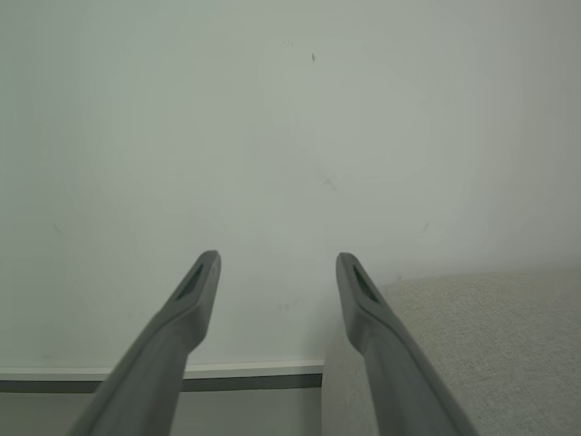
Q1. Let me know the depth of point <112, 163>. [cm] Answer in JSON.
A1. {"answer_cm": 42.1}

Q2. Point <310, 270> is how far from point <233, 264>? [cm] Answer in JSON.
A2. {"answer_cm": 13.1}

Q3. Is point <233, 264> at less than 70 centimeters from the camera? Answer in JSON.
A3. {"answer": true}

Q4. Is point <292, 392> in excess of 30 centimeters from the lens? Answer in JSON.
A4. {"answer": true}

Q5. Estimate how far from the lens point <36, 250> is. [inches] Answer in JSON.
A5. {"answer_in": 18.1}

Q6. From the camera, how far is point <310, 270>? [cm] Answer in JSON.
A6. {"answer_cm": 49.8}

